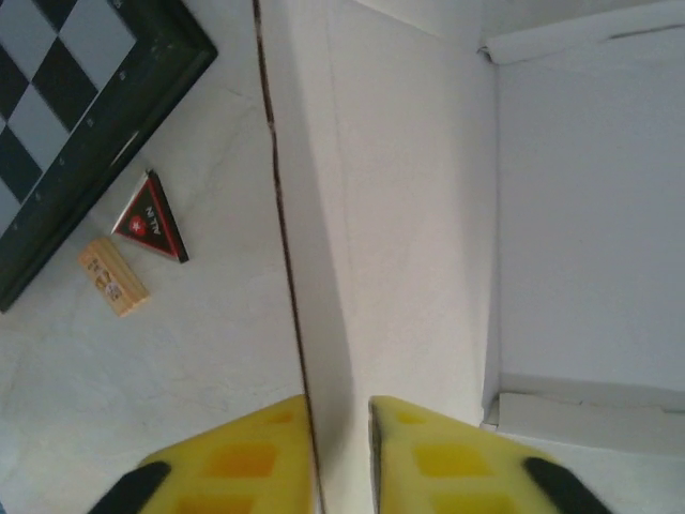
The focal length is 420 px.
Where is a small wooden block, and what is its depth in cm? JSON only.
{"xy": [101, 259], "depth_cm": 32.5}
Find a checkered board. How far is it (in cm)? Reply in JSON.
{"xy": [96, 70], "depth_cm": 24.1}
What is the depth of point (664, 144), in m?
0.192
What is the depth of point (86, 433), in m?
0.430
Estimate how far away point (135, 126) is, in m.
0.275
